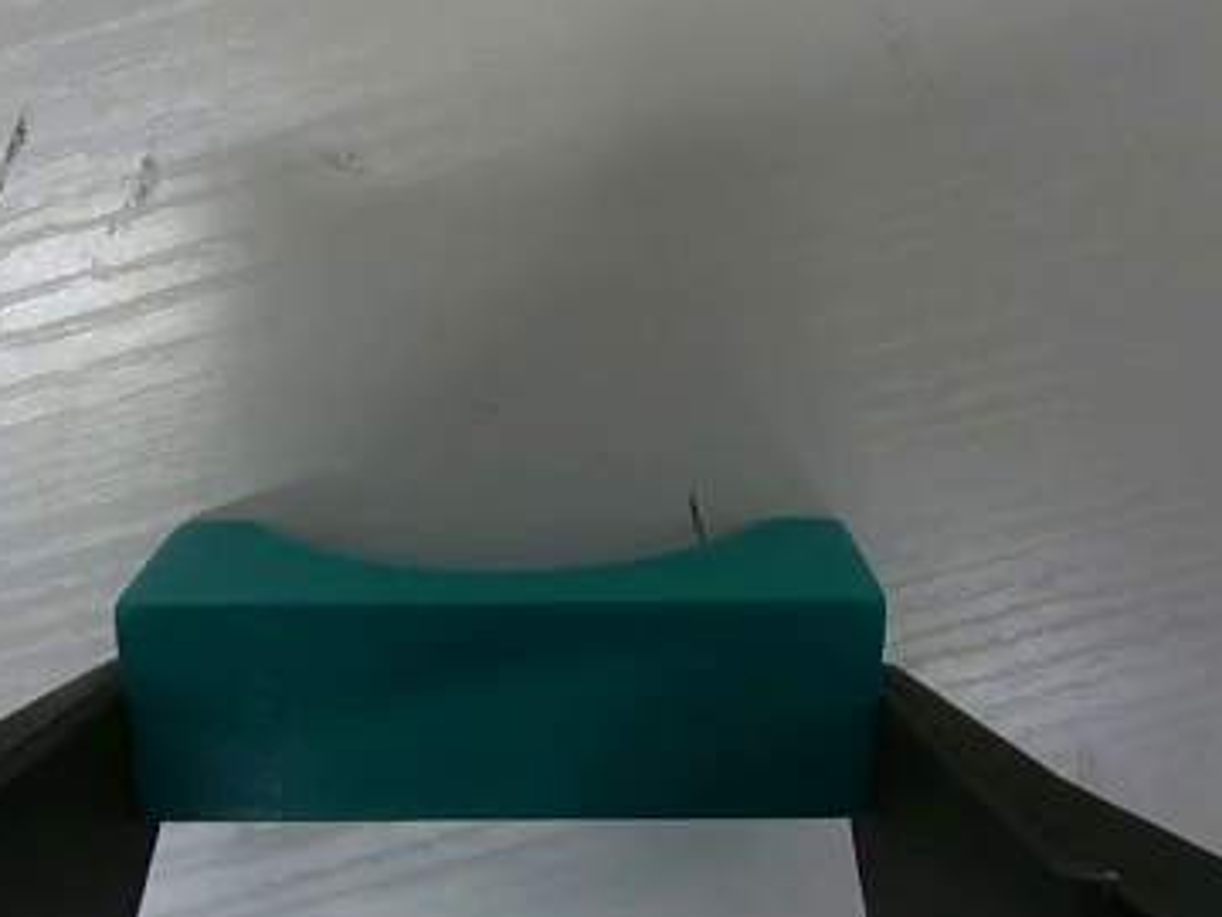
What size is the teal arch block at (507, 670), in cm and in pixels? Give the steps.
Real size ~ 7.5 cm
Edge pixels: (123, 670), (880, 670)
Apparent size = 880 - 123 = 757 px
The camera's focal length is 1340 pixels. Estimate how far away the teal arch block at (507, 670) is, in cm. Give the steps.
Depth = focal length * real size / apparent size = 1340 * 7.5 / 757 = 13.3 cm
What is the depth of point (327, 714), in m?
0.133
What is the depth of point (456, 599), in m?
0.131
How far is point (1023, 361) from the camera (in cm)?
14.3
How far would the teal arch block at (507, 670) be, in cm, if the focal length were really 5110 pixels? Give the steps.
Depth = focal length * real size / apparent size = 5110 * 7.5 / 757 = 50.6 cm
